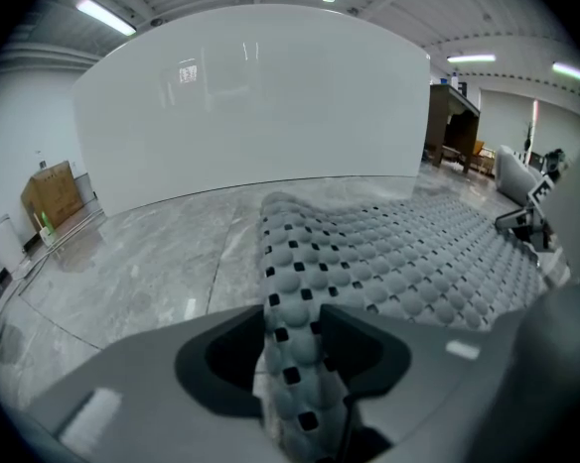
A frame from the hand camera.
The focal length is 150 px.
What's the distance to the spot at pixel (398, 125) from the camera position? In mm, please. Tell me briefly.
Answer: Around 395 millimetres.
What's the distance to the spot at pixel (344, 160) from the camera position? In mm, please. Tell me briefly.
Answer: Around 448 millimetres.
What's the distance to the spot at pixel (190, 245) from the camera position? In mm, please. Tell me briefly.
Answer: Around 214 millimetres.
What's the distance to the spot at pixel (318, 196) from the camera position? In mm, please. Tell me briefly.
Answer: Around 333 millimetres.
